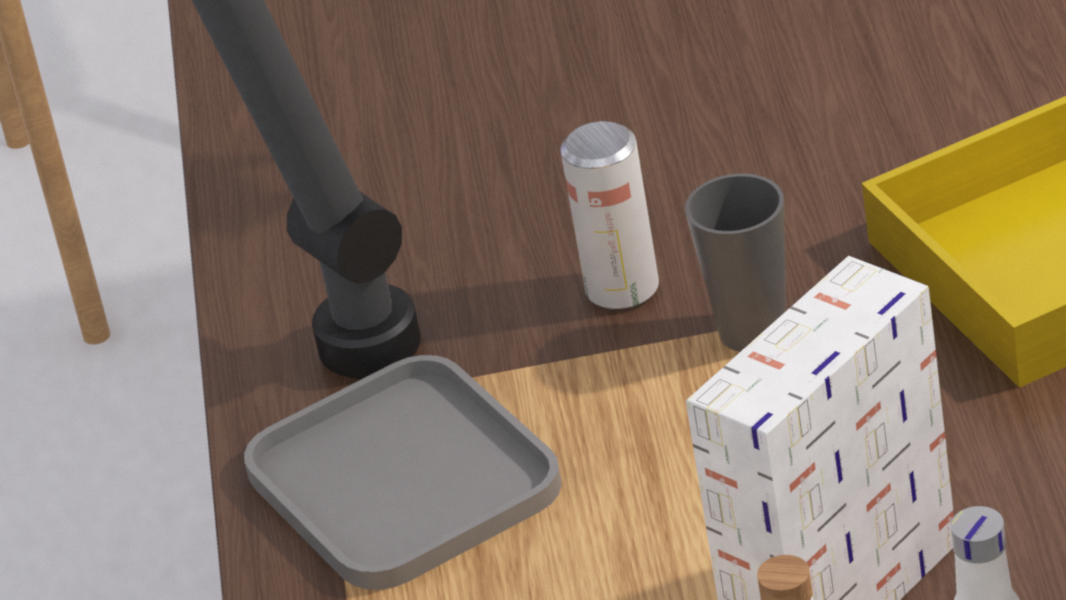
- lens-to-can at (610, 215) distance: 2.82 m.
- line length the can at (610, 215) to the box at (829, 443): 0.40 m.
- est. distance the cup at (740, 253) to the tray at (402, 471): 0.28 m.
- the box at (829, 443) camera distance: 2.46 m.
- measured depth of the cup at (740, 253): 2.75 m.
